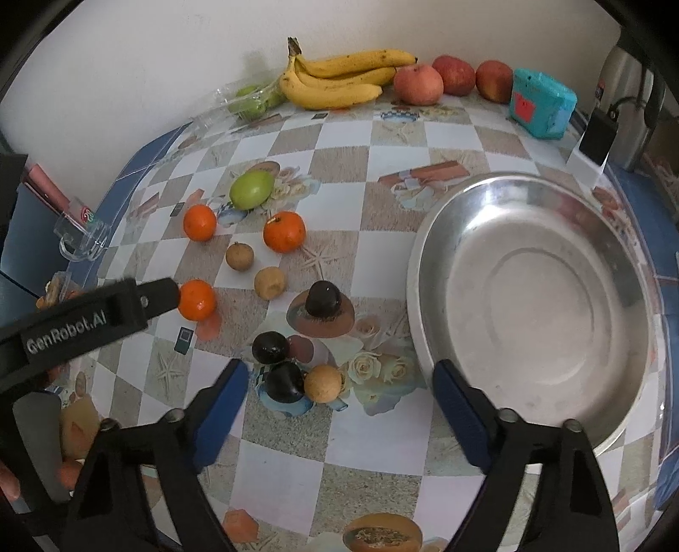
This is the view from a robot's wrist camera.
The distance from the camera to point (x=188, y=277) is 25 centimetres.
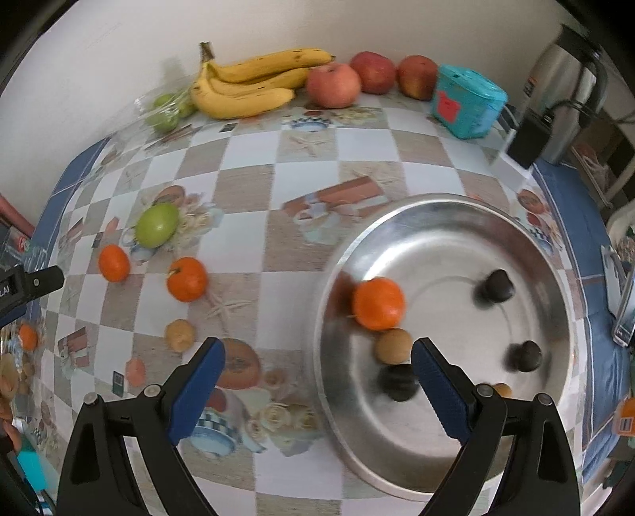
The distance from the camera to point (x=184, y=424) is 6 centimetres.
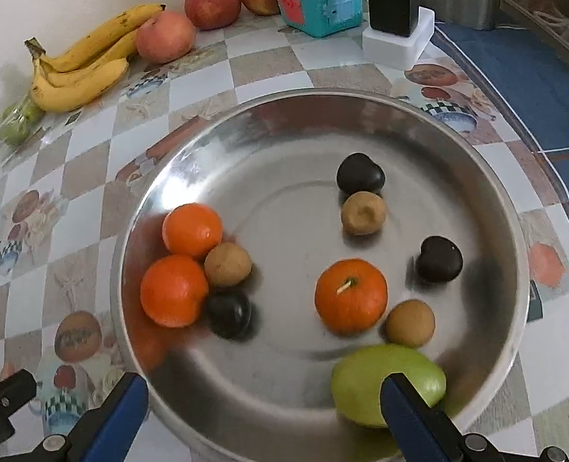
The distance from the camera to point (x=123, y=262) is 18 centimetres.
